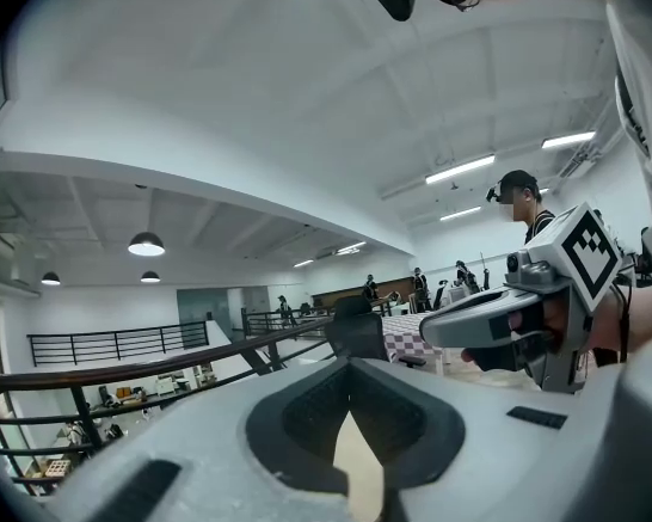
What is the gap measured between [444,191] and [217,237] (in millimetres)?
7152

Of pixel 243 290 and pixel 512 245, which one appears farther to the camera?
pixel 243 290

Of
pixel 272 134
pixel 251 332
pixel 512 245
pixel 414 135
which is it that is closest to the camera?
pixel 272 134

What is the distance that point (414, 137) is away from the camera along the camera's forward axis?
2771 millimetres

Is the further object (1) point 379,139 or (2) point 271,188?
(1) point 379,139

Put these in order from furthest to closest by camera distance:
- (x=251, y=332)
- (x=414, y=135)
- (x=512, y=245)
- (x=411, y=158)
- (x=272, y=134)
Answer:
(x=251, y=332), (x=512, y=245), (x=411, y=158), (x=414, y=135), (x=272, y=134)

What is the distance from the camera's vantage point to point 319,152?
264.0 centimetres

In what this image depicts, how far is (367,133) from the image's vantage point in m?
2.701

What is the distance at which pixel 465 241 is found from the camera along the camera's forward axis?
527.9cm

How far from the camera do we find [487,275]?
4519 mm

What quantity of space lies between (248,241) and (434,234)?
6.707 metres

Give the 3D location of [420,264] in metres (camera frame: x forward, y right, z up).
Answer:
(6.144, 3.521, -0.110)

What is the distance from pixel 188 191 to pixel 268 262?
668.7 cm

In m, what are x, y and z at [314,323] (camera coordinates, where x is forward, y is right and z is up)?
(1.847, -0.128, -0.656)

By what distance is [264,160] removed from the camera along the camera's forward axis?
1.720m

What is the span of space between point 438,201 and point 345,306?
547.3 centimetres

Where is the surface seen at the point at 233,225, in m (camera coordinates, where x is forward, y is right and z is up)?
(5.011, -2.698, 1.051)

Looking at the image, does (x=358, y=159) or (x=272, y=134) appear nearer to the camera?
(x=272, y=134)

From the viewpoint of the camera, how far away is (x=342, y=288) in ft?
22.541

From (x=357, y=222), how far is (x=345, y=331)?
6.835 ft

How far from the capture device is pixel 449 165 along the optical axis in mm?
3477

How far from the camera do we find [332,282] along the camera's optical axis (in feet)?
23.055

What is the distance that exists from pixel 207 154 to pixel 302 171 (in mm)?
1181
